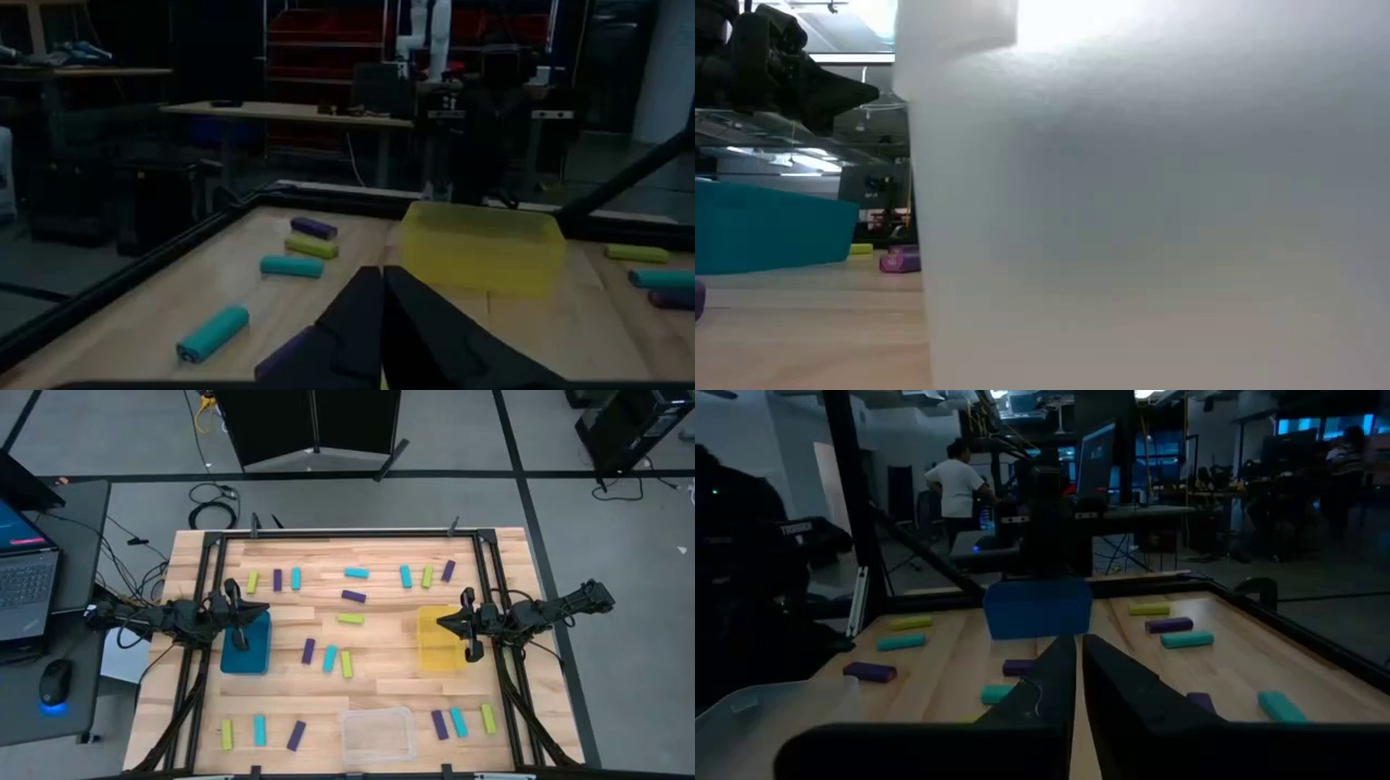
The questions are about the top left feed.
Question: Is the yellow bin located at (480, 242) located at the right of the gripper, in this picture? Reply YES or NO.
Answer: YES.

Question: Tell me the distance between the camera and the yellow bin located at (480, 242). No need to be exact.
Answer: Approx. 524 millimetres.

